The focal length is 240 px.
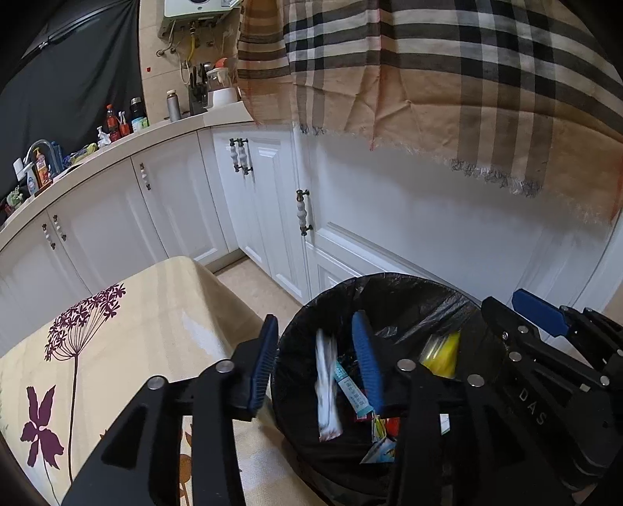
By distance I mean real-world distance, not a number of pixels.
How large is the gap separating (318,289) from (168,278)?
51.3 centimetres

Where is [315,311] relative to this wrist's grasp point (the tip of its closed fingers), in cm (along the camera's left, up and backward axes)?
(-0.1, -2.7, -16.0)

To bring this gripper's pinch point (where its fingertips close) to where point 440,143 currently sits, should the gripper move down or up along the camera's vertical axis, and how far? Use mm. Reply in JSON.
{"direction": "up", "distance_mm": 161}

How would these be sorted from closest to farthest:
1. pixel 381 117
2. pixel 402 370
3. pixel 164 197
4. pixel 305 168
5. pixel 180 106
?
pixel 402 370 → pixel 381 117 → pixel 305 168 → pixel 164 197 → pixel 180 106

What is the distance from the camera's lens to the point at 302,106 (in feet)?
1.07

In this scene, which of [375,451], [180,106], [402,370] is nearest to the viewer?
[402,370]

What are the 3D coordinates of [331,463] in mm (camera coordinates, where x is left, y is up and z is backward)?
(-15, -181, -156)

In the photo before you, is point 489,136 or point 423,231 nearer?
point 489,136

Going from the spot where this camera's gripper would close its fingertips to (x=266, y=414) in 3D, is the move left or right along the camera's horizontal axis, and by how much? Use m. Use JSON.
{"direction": "left", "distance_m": 0.034}

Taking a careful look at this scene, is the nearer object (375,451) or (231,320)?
(375,451)

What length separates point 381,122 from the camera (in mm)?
237

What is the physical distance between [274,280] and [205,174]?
0.55m

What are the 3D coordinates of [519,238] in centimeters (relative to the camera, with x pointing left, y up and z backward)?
(-26.0, 3.0, -21.9)

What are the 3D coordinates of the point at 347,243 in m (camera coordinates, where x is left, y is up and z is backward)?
(-0.069, 0.038, -0.510)

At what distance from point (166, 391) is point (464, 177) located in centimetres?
34.3

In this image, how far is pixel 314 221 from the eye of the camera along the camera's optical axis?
0.56 metres

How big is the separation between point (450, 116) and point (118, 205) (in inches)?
41.06

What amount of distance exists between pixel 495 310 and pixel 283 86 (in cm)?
44.7

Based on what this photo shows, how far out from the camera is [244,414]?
0.06m

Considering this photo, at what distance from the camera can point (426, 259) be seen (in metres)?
0.36

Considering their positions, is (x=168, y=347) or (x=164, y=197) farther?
(x=164, y=197)

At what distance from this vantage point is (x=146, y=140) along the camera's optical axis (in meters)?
0.64

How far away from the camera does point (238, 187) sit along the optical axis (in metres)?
0.82

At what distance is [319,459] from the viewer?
155mm

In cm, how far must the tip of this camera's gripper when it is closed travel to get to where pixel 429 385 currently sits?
7.6

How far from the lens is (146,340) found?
16.5 cm

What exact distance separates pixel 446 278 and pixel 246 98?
0.46 m
